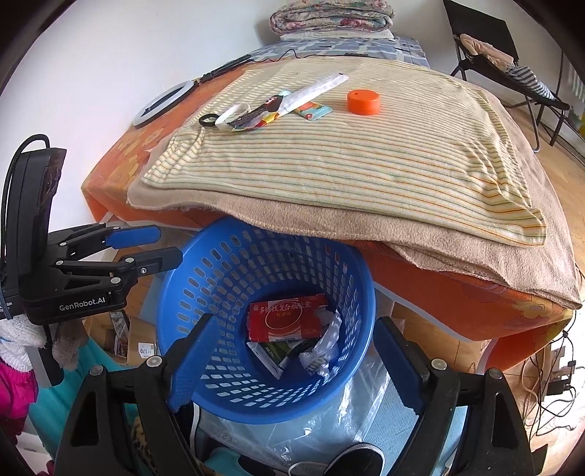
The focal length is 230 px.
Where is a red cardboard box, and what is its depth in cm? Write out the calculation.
Position in the image: (281, 319)
Endpoints: (285, 298), (290, 340)
Span in pixels = sqrt((290 - 285)**2 + (340 - 298)**2) = 42 px
Physical span ~ 7.9 cm
Depth = focal length * physical span / span in pixels = 230 * 7.9 / 42 = 43.3 cm
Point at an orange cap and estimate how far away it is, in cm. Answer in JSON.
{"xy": [362, 101], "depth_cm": 22.7}
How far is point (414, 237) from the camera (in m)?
0.16
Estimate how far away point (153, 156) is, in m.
0.31
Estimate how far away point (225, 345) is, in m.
0.35
